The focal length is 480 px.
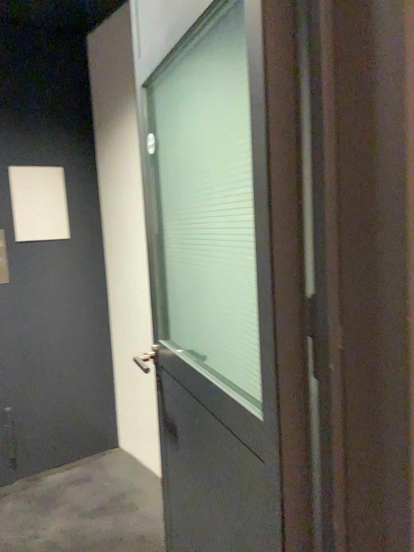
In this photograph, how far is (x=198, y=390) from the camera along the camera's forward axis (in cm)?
119

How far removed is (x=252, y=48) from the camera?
807mm

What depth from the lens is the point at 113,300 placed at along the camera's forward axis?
295 cm

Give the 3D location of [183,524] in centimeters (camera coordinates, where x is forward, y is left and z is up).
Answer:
(141, 7, -74)

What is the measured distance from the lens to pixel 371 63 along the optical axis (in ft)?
2.14

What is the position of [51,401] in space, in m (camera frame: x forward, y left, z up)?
(2.90, 0.95, -0.76)

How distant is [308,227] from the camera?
769mm

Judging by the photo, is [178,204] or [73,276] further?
[73,276]

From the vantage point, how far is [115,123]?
2.53m

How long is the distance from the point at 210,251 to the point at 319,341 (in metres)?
0.37

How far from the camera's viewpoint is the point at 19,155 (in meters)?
2.71

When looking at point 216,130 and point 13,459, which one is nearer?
point 216,130

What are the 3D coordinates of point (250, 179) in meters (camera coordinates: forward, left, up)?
(0.85, -0.08, 0.17)

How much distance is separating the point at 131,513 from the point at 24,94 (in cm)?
233

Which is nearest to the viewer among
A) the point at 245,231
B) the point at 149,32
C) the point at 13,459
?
the point at 245,231

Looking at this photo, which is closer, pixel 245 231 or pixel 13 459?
pixel 245 231

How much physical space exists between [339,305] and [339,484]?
0.29 meters

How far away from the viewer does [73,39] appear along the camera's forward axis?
2.82m

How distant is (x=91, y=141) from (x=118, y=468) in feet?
6.52

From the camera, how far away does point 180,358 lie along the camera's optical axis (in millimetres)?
1313

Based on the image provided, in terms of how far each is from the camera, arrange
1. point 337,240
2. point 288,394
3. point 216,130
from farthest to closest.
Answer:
point 216,130
point 288,394
point 337,240

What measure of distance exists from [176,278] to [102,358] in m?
1.92

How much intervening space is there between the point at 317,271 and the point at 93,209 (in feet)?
7.90
